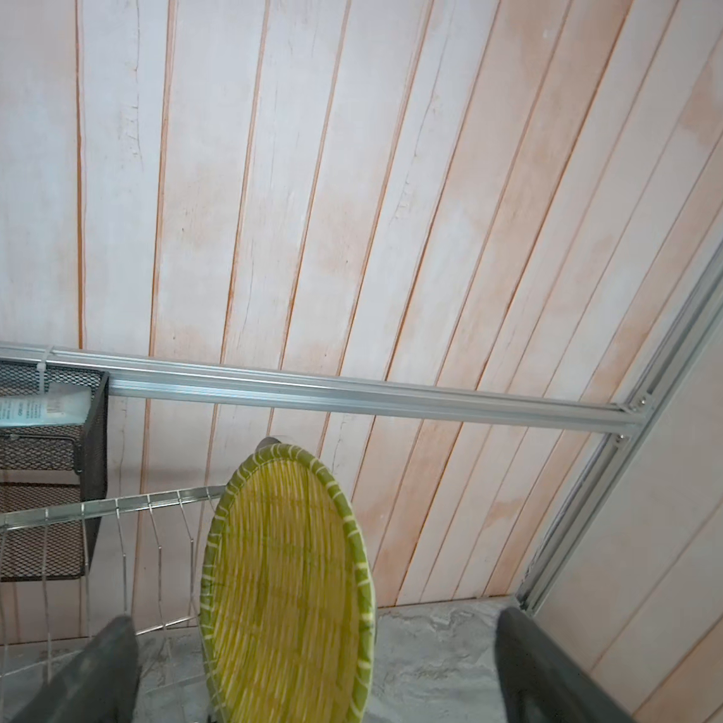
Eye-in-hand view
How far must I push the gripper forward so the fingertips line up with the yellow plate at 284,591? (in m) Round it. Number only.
0.13
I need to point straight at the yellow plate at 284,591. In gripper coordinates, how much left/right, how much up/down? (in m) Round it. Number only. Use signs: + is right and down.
[-0.02, 0.15]
